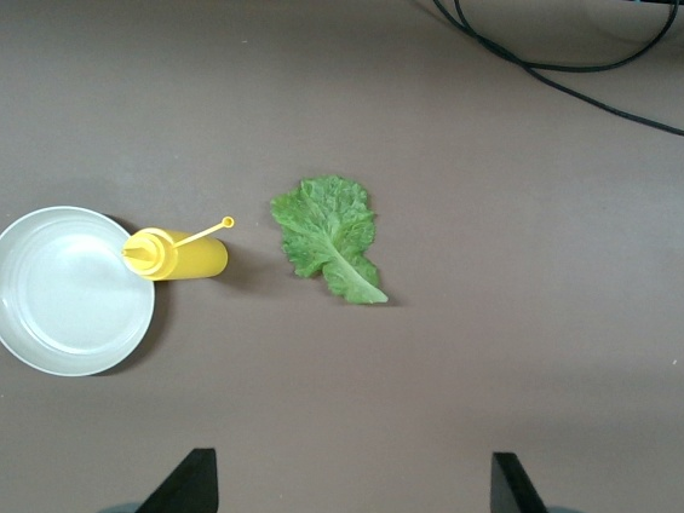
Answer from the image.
<question>Someone meant to say 'the right one' of the green lettuce leaf and the yellow mustard bottle @ (180, 254), as the camera sees them, but said 'the left one' by mistake. Which did they intend, the green lettuce leaf or the yellow mustard bottle @ (180, 254)?
A) the green lettuce leaf
B) the yellow mustard bottle</question>
<answer>A) the green lettuce leaf</answer>
<question>To stop the yellow mustard bottle @ (180, 254) from being pushed sideways into the green lettuce leaf, which side of the yellow mustard bottle @ (180, 254) should a stopper go on, left or right, as the camera sees it?
A) left
B) right</question>
<answer>B) right</answer>
<question>Is less or more of the beige plate @ (73, 290) found on the photo's left half than on its right half?
A) more
B) less</question>
<answer>A) more</answer>
